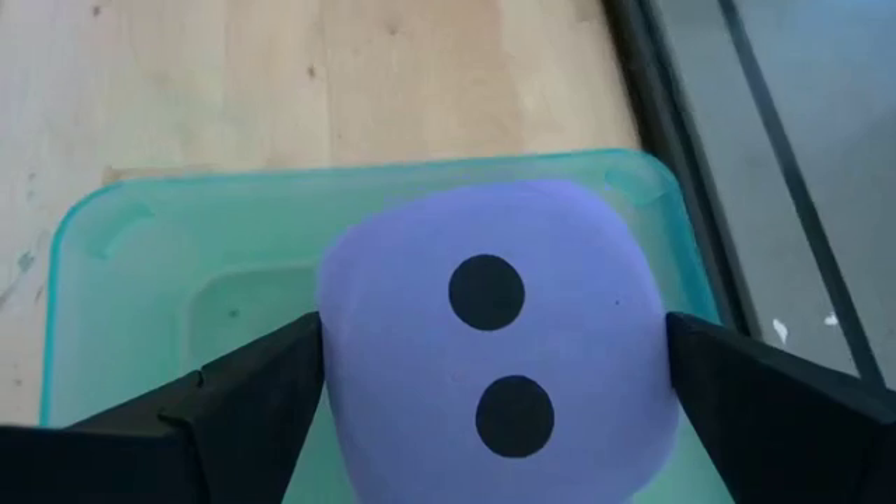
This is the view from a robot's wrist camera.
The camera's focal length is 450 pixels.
The forward distance from the fingertips along the gripper's axis to the green tray located at <167, 266> is 70 mm.
To center on the green tray located at <167, 266>, the arm must translate left.
